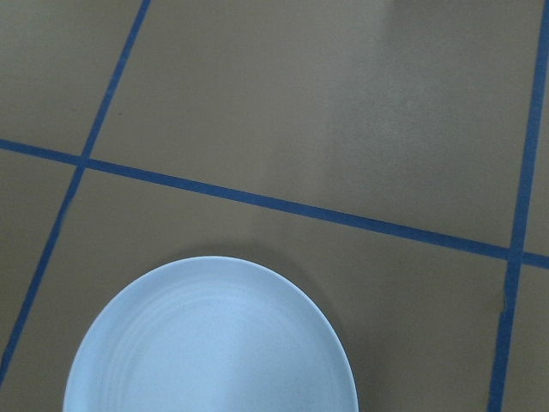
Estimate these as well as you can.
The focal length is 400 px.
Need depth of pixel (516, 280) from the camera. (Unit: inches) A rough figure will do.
~12 inches
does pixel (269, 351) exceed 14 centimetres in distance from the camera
Yes
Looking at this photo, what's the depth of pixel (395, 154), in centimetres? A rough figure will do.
~35 centimetres
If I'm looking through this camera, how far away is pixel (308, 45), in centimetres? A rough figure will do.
~39 centimetres
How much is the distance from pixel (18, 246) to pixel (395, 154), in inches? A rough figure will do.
~14 inches
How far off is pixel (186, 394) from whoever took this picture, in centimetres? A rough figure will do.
~32 centimetres
